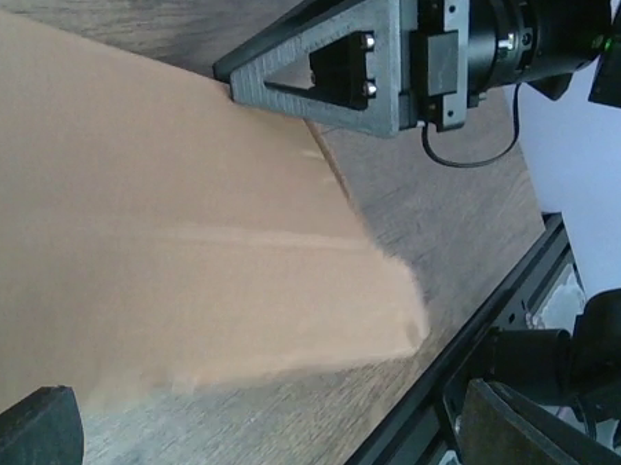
**Question:** Note to self: check how much farther the spot at pixel (289, 25) is from the camera than the spot at pixel (434, 8).
A) 62 millimetres B) 29 millimetres C) 42 millimetres D) 20 millimetres
**Answer:** C

**Question:** How far away does the spot at pixel (379, 168) sit from the point where this was shot?
A) 279 millimetres B) 423 millimetres
**Answer:** B

**Question:** how far is it the spot at pixel (289, 25) to the spot at pixel (511, 461)
A) 245 millimetres B) 143 millimetres
**Answer:** A

**Question:** Guess how far the spot at pixel (511, 461) is from the lens.
A) 79 millimetres B) 41 millimetres
**Answer:** A

**Question:** What's the depth to the spot at pixel (281, 460)?
A) 141 millimetres B) 300 millimetres
**Answer:** B

